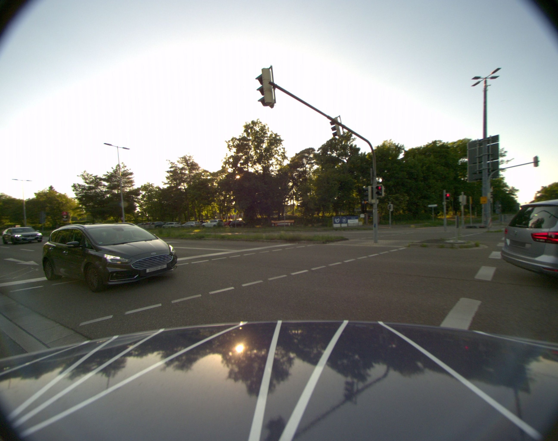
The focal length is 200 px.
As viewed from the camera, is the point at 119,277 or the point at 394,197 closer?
the point at 119,277

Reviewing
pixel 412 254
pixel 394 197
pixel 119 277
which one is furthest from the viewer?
pixel 394 197

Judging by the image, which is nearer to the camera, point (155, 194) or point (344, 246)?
point (344, 246)

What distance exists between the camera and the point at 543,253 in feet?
10.9

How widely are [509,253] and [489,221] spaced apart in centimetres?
94

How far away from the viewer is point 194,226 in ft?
138

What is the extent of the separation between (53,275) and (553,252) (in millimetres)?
10976

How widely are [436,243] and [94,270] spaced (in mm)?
12883

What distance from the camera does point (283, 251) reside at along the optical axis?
9.60 metres

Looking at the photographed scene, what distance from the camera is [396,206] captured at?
3253cm

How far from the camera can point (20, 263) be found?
32.1 ft

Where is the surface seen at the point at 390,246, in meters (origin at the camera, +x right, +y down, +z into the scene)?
(5.57, 1.20, 9.86)

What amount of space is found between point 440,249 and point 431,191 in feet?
112

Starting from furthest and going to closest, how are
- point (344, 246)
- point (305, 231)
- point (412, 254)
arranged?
1. point (305, 231)
2. point (344, 246)
3. point (412, 254)

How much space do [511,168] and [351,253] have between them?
20170mm

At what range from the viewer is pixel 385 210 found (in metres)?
34.4

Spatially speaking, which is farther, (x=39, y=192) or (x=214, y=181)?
(x=39, y=192)

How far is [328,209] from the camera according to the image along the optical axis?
34169mm

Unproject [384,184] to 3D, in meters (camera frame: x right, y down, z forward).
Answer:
(17.27, -6.28, 32.29)

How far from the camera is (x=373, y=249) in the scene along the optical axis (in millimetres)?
9240

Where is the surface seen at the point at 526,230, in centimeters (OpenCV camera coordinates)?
(437, 15, 347)

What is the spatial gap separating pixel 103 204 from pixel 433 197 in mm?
65380

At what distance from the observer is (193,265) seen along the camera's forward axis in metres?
7.60
